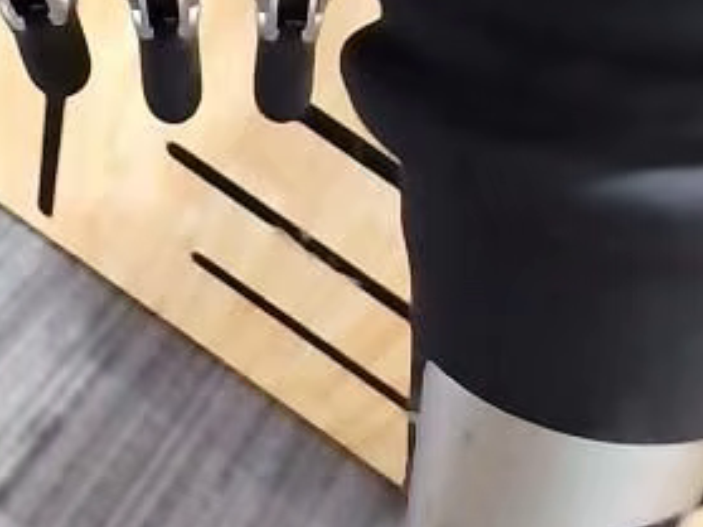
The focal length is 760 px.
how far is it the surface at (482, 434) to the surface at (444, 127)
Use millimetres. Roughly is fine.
39 mm.
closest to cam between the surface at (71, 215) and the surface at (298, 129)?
The surface at (298, 129).
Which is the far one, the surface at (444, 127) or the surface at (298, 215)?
The surface at (298, 215).
